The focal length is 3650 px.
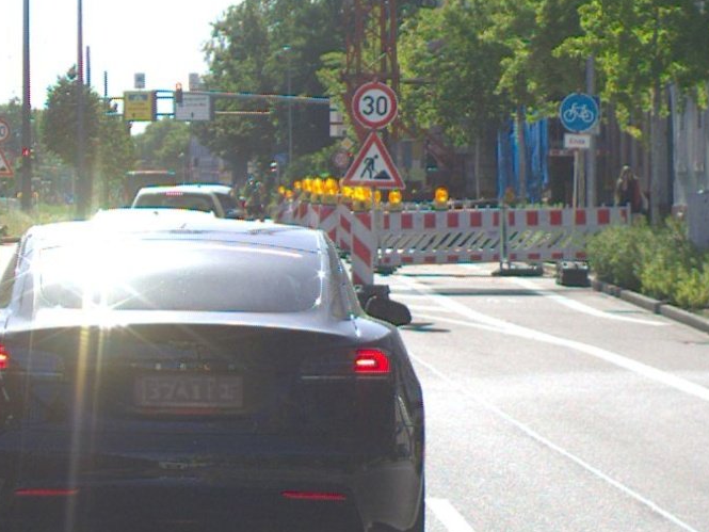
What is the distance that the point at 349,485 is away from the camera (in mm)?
13488

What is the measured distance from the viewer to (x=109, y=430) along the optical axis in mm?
13518

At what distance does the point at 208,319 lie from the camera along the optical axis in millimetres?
13677

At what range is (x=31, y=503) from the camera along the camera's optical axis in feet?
42.9

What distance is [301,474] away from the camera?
13579 mm

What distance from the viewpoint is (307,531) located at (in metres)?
13.6

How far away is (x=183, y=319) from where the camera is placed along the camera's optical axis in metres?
13.7

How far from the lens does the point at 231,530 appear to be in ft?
44.4

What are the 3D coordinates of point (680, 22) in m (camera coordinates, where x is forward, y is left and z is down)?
(55.74, -4.96, -3.67)

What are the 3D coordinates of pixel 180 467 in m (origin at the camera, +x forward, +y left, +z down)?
(13.45, 0.64, 0.74)

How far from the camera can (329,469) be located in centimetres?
1355

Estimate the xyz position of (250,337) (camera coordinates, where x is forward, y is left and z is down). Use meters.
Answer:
(13.56, 0.39, 0.26)
